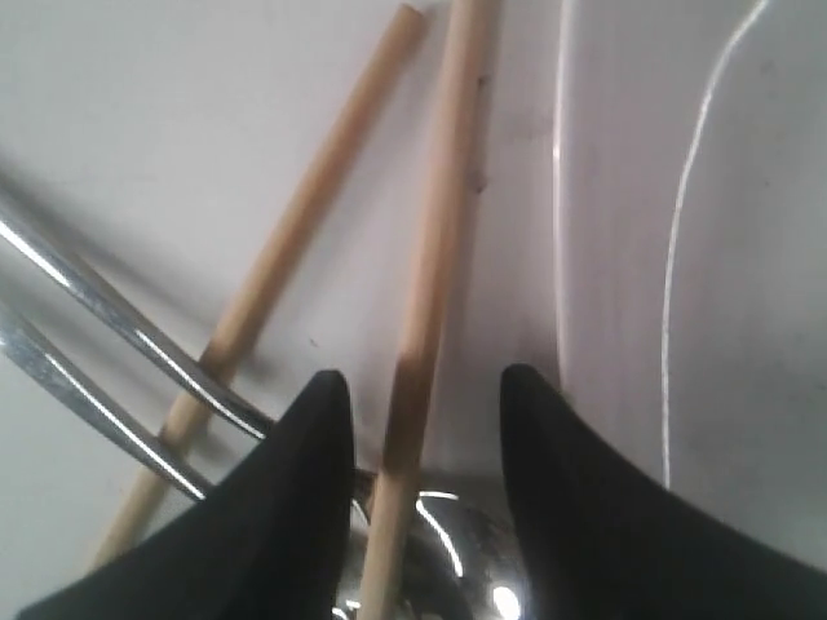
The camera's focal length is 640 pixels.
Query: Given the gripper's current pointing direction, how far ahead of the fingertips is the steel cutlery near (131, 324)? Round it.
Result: 3 centimeters
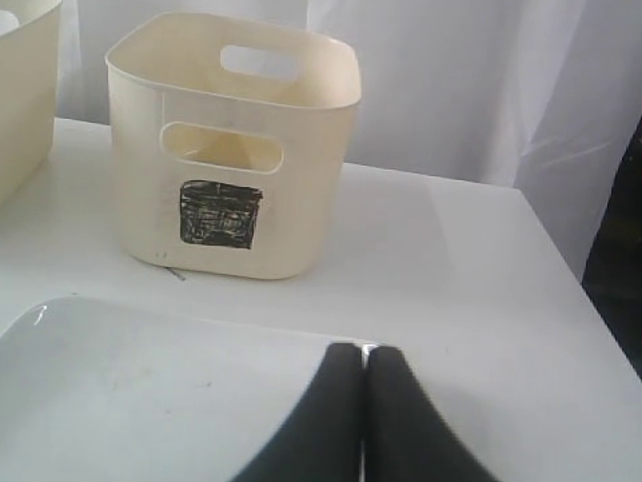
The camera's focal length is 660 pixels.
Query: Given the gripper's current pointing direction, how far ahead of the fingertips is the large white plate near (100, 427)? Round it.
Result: 20 centimeters
